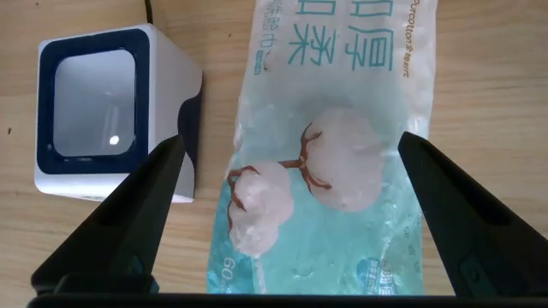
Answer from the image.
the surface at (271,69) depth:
0.148 m
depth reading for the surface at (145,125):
0.157 m
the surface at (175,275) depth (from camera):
0.203 m
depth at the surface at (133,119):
0.161 m
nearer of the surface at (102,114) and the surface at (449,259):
the surface at (449,259)
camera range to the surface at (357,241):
0.128 m
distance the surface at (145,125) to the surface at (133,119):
0.011 m
